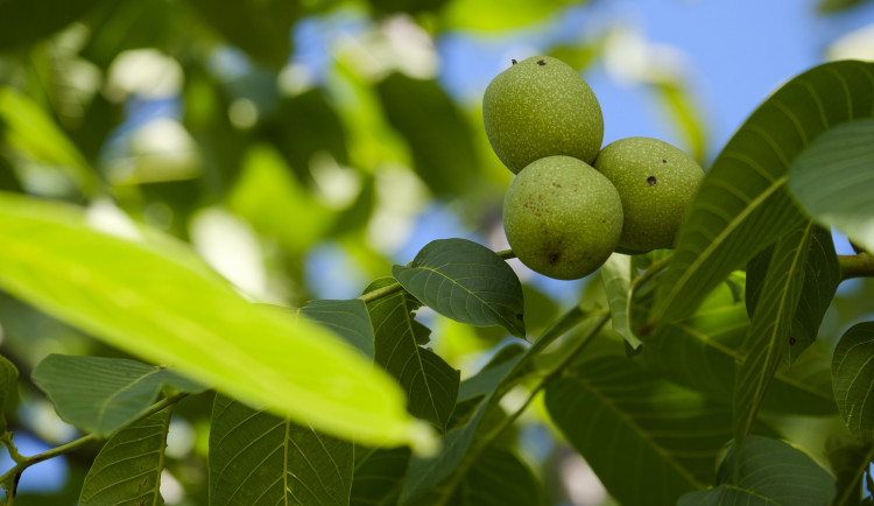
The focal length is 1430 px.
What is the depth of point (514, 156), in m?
0.535
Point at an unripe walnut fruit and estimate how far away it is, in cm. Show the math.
Location: (562, 217)
Edges: (531, 163), (592, 272)
Apparent size = √((592 − 531)² + (272 − 163)²) = 125 px
Physical size ≈ 4.3 cm
Depth = focal length × physical size / apparent size = 1430 × 4.3 / 125 = 49.2 cm
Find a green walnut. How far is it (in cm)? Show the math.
Location: (541, 113)
Edges: (483, 104), (603, 124)
Apparent size = √((603 − 483)² + (124 − 104)²) = 122 px
Physical size ≈ 4.5 cm
Depth = focal length × physical size / apparent size = 1430 × 4.5 / 122 = 52.7 cm
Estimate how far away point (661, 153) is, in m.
0.520
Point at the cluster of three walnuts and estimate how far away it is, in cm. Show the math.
Location: (578, 175)
Edges: (494, 79), (650, 250)
Apparent size = √((650 − 494)² + (250 − 79)²) = 231 px
Physical size ≈ 8.4 cm
Depth = focal length × physical size / apparent size = 1430 × 8.4 / 231 = 52.0 cm
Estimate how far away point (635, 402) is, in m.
0.627
